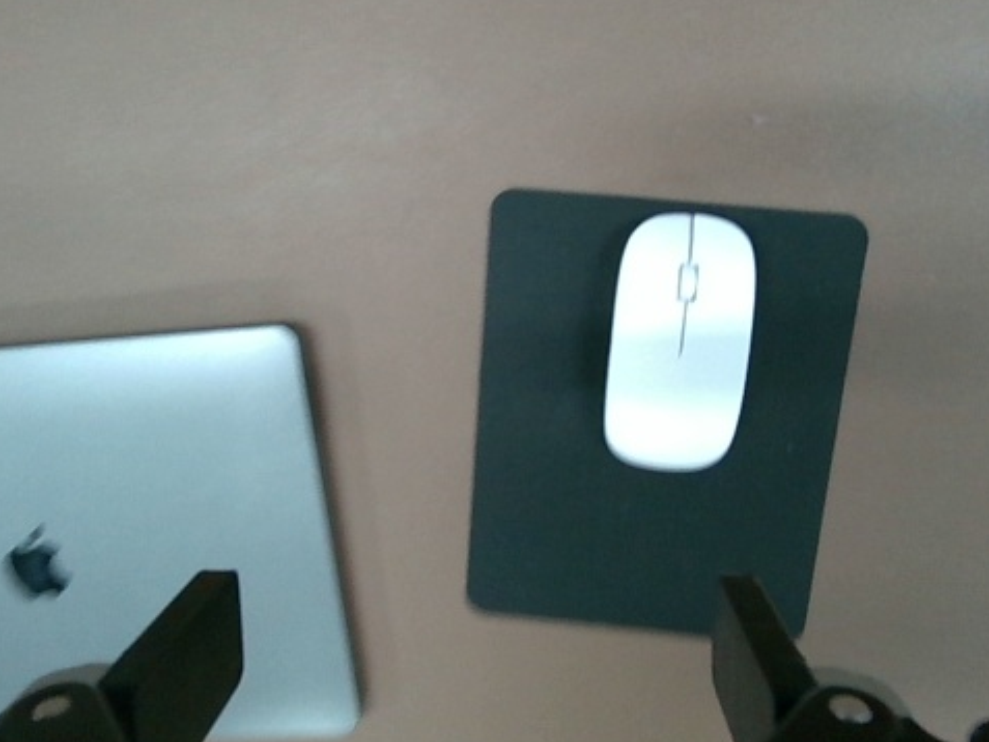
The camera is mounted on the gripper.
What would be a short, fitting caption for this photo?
Desk items below a gripper
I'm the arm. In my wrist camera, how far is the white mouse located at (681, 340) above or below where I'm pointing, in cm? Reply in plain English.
Approximately 3.4 centimeters up.
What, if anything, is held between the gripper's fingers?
The gripper's fingers are open and hold nothing.
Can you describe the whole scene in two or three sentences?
A white computer mouse rests on a dark rectangular mouse pad on a plain brownish surface. To the left is part of a closed silver laptop with a dark apple logo on its lid. Two black gripper fingers reach in from the bottom of the view.
